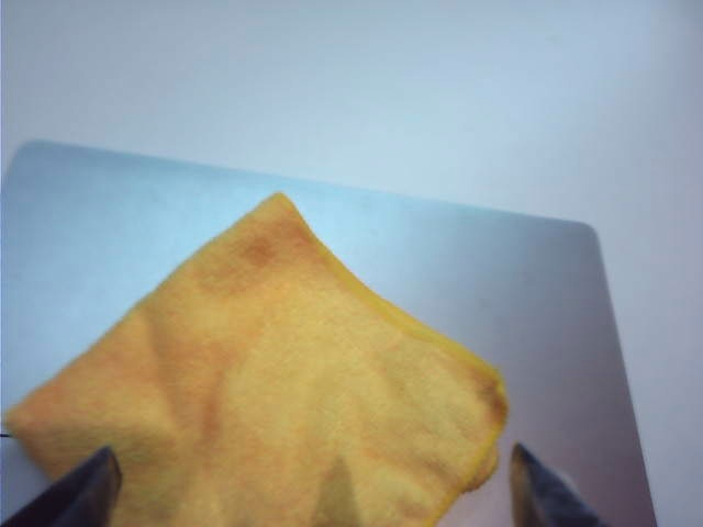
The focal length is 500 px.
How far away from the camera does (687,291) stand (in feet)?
1.099

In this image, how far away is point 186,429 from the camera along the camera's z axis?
0.186 meters

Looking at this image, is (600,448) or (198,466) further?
(600,448)

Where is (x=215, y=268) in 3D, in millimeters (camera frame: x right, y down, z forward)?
(-63, 2, 215)

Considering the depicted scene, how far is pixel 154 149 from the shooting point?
0.285 metres

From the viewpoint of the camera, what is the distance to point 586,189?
353mm

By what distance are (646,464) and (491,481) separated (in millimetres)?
88

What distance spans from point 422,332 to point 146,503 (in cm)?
12.6

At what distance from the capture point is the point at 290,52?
13.43 inches

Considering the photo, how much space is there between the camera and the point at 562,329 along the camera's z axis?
274 mm

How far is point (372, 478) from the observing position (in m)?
0.188

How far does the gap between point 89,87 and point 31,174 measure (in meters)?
0.080

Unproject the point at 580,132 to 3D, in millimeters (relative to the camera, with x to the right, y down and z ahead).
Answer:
(165, -100, 376)

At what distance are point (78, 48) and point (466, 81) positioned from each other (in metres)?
0.257

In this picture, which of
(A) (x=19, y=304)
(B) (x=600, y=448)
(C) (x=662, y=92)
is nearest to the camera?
(A) (x=19, y=304)

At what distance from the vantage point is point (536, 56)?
402 millimetres

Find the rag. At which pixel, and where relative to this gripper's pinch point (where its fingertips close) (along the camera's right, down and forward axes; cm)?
(264, 378), offset (-2.9, 0.7, 10.4)
